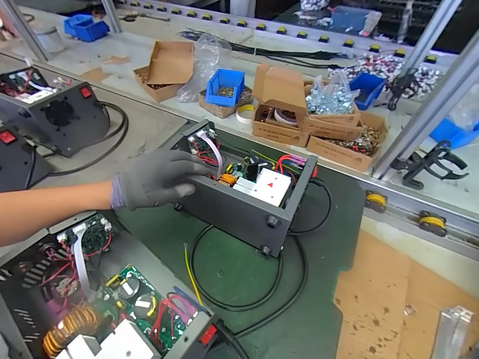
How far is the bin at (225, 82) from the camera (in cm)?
77.0
